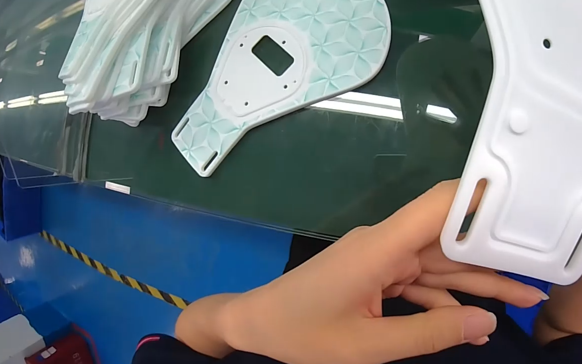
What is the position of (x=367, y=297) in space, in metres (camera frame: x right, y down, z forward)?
(0.027, 0.042, 0.105)

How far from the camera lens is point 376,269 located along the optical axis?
0.103 m

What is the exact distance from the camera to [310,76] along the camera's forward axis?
283 millimetres

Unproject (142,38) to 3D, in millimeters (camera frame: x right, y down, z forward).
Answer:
(-154, -139, 256)

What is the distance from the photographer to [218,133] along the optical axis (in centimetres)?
31.1

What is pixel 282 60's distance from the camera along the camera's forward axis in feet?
0.954

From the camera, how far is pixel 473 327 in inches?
3.63

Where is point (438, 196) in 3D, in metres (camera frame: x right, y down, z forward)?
(0.053, 0.005, 0.104)

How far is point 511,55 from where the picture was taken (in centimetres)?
7.6

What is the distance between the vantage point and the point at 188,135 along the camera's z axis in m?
0.323

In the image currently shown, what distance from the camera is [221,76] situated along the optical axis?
0.309m

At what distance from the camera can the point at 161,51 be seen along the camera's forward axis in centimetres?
28.4
